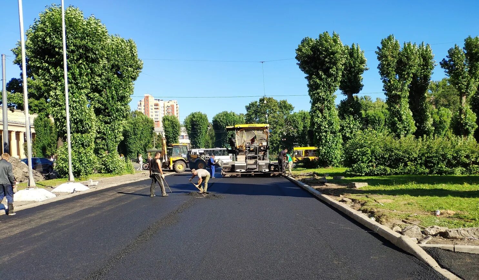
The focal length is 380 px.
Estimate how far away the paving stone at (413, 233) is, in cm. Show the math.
Edge pixels: (401, 231), (422, 233)
Actual span ≈ 38.7 cm
Apparent span = √((422 - 401)² + (233 - 231)²) = 21 px
Depth = focal length × actual span / apparent span = 380 × 38.7 / 21 = 700.3 cm
